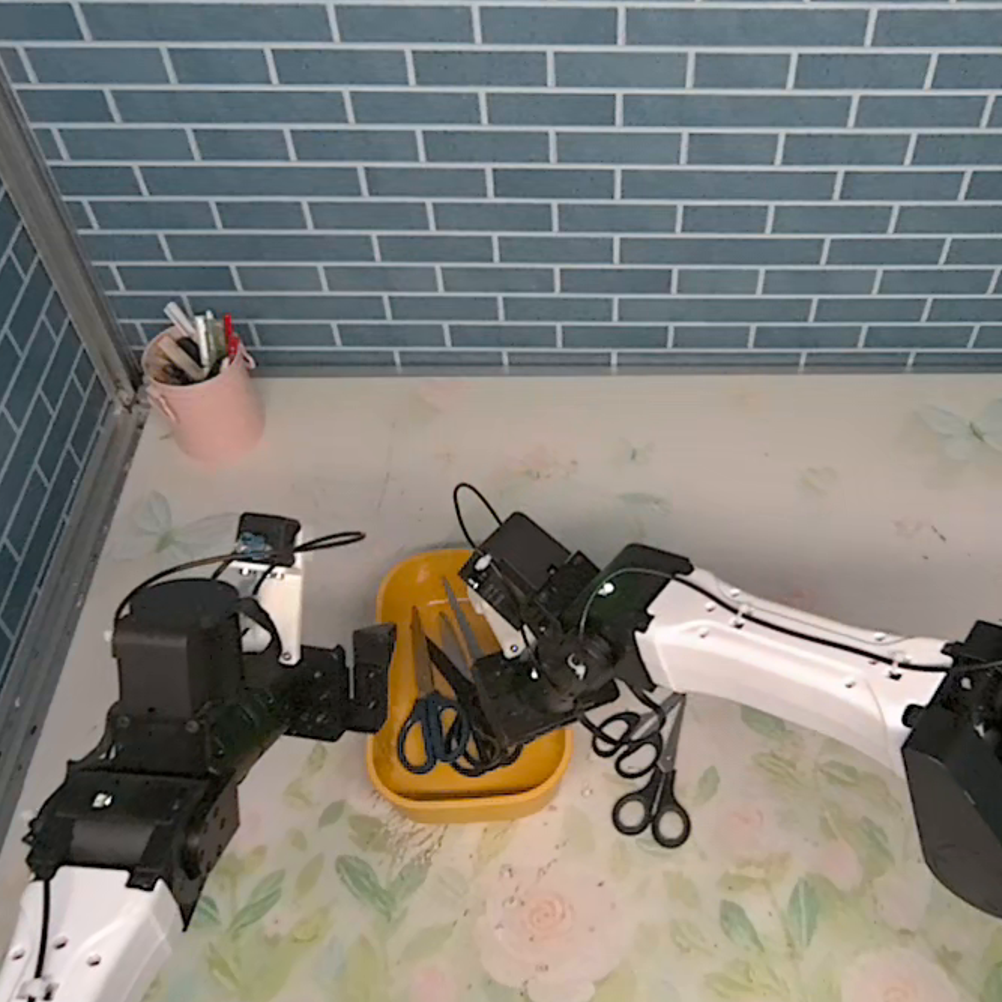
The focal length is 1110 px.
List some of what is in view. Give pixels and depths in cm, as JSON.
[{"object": "pink metal pen holder", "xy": [218, 418], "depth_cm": 109.8}]
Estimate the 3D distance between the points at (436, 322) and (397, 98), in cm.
27.3
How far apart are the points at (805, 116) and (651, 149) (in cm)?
14.7
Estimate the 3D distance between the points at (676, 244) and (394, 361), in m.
0.360
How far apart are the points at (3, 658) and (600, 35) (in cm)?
79.7
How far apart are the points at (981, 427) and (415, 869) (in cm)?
73.5
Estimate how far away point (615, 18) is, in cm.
94.9
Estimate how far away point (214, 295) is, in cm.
118.7
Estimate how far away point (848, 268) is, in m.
1.164
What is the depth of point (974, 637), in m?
0.568
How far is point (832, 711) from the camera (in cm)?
57.6
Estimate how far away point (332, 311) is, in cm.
120.9
